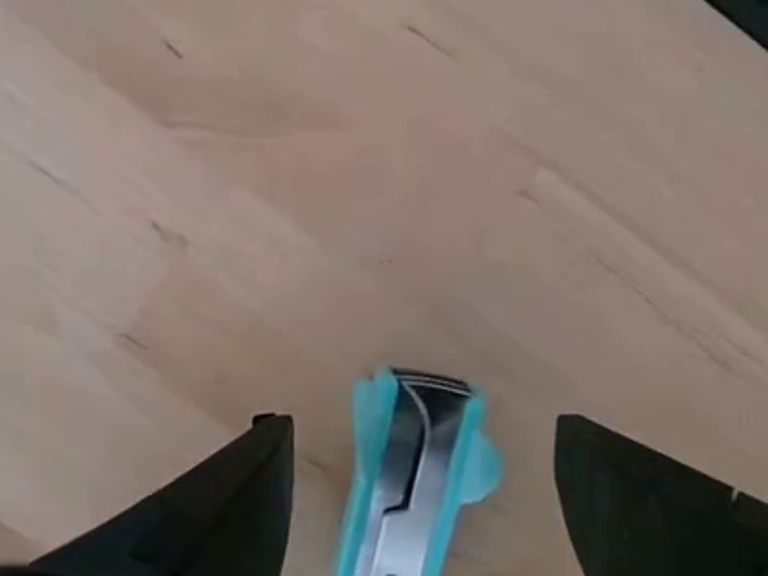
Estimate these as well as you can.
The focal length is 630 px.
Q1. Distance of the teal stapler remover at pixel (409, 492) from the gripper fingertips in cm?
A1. 2.2 cm

